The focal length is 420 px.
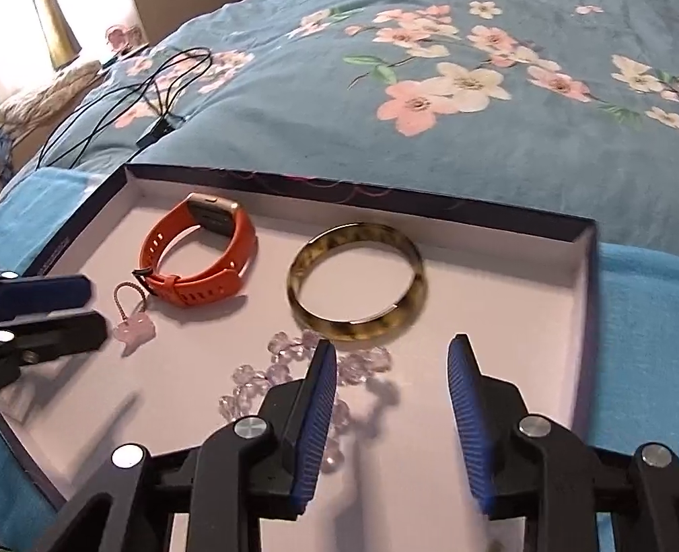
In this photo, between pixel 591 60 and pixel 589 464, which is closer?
pixel 589 464

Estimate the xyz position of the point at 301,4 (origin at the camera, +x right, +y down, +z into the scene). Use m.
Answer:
(-0.114, -0.660, 0.856)

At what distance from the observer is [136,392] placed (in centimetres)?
17.5

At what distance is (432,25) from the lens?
1.765 feet

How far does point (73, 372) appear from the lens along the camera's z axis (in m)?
0.192

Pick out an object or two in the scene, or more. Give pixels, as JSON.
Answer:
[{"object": "clear bead bracelet", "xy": [279, 372]}]

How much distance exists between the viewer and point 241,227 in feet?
0.660

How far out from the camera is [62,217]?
298 mm

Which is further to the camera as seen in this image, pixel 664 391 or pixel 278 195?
pixel 278 195

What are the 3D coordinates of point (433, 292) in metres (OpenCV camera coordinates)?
(0.040, 0.007, 0.175)

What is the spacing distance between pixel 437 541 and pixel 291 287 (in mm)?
121

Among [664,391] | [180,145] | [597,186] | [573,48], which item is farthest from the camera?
[573,48]

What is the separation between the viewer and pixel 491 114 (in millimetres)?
360

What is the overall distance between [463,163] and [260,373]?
25.8 cm

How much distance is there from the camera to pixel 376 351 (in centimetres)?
16.3

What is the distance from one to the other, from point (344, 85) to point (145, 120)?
44.1cm

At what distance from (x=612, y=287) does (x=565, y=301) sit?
0.023 m

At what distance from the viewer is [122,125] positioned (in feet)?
2.176
